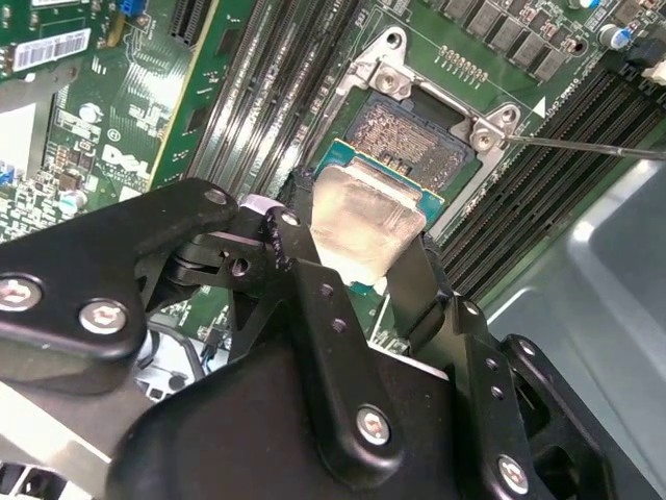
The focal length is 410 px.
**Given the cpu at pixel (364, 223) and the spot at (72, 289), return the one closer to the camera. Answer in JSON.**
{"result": "spot at (72, 289)"}

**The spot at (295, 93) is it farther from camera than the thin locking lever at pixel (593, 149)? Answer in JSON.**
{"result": true}

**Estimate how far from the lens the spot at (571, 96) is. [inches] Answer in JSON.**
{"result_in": 6.4}

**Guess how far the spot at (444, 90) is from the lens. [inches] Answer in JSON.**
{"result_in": 6.3}

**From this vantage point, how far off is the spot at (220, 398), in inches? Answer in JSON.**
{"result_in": 2.4}

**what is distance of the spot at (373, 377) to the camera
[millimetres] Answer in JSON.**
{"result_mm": 71}

